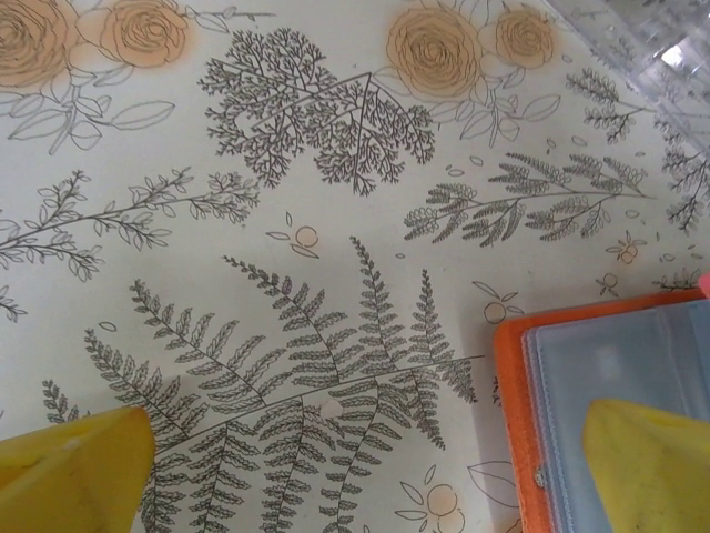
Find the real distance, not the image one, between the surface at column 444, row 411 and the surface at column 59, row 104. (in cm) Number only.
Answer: 16.4
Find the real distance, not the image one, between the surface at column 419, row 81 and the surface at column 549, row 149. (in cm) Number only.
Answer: 5.9
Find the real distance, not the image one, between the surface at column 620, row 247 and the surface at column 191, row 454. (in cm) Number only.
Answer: 17.6
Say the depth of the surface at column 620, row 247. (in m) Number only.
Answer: 0.173
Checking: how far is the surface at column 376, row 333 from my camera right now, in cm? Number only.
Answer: 14.9
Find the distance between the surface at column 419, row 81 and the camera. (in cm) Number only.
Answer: 16.7
